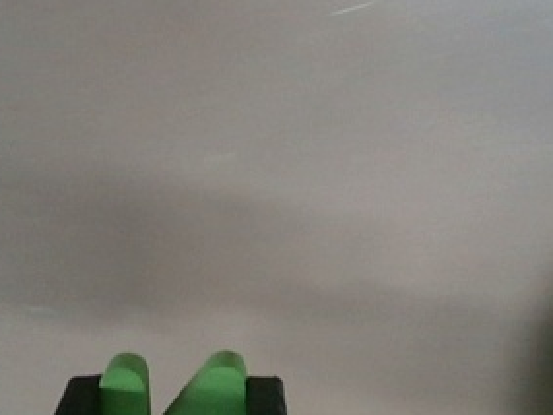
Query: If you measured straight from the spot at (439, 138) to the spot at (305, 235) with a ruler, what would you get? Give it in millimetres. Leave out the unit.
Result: 45
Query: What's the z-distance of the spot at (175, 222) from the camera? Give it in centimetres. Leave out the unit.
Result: 20.9
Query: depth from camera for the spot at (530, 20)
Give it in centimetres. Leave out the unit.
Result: 18.7
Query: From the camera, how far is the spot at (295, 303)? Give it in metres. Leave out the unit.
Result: 0.219
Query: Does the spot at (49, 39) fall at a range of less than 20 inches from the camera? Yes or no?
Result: Yes
